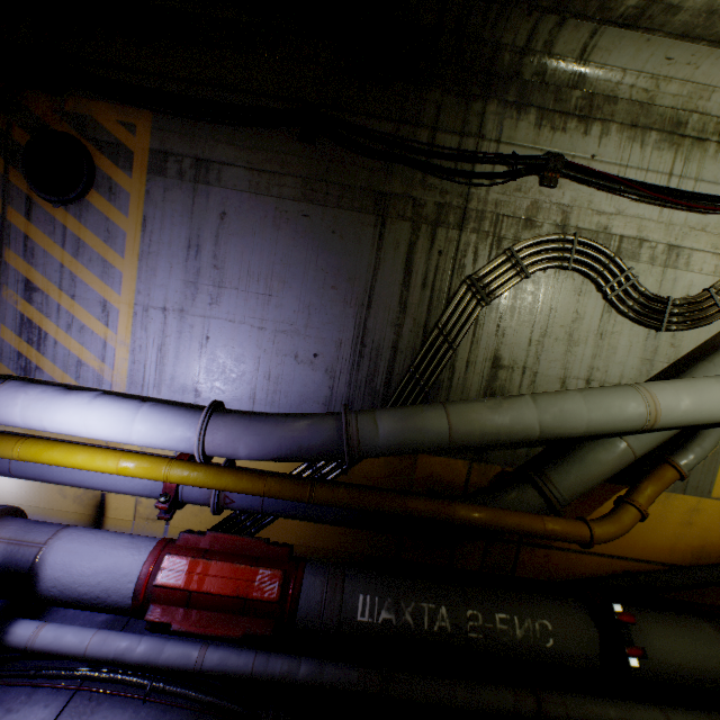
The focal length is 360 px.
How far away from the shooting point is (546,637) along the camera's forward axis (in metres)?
3.82

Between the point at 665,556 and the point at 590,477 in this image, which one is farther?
the point at 665,556

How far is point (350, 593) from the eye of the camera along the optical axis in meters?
3.83

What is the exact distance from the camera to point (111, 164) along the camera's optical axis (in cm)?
436

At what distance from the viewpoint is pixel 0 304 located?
4.53 metres

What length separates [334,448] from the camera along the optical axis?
356 cm

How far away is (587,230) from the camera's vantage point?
4.55m

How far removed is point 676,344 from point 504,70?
410cm

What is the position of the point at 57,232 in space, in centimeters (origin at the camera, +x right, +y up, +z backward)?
(-373, 158, -444)

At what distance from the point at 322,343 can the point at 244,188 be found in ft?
6.97

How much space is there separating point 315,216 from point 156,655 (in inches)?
190

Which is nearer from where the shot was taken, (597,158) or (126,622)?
(126,622)

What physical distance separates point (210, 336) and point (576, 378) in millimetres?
4812

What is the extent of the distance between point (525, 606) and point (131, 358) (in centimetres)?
556

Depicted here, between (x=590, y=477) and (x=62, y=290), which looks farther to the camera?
(x=62, y=290)

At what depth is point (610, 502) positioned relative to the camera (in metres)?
4.97

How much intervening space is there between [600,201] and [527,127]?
130 cm

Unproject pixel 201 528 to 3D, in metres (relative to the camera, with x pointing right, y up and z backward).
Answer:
(-2.16, -2.29, -4.91)

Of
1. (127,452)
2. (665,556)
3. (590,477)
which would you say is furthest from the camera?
(665,556)

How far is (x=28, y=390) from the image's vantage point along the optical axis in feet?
11.5

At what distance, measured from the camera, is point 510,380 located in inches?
187

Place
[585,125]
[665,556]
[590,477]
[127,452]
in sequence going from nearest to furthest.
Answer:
[127,452], [590,477], [585,125], [665,556]

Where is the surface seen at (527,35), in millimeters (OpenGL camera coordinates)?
(1907, 3705, -4109)
